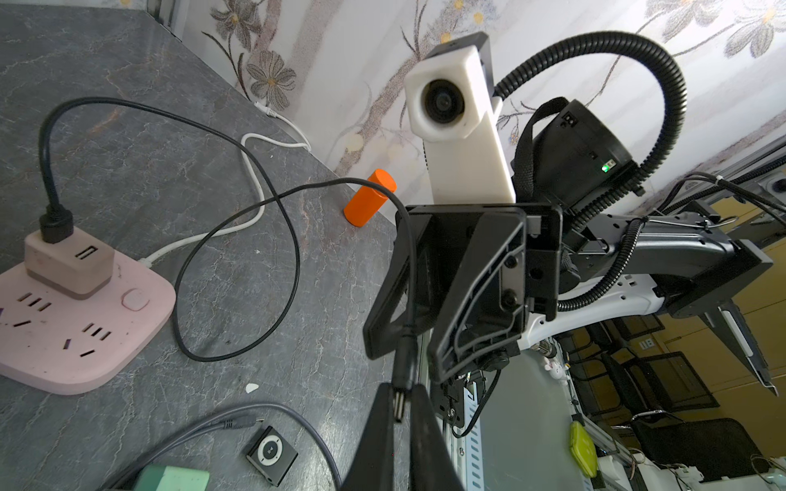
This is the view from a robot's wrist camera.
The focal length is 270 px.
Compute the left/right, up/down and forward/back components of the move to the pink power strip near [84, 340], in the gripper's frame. left 24.0 cm / down 6.9 cm / forward 9.3 cm
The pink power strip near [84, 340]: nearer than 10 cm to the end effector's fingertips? no
